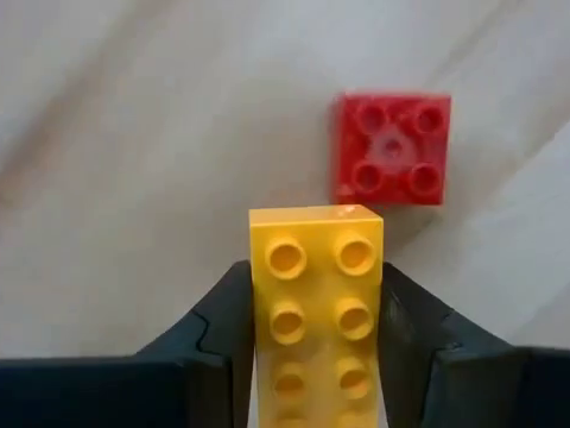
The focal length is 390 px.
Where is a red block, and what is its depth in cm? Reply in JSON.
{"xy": [392, 150], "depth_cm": 10.9}
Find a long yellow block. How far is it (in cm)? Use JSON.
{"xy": [314, 302], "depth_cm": 9.1}
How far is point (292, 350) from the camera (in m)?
0.093
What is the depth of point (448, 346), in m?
0.062
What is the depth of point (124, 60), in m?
0.124
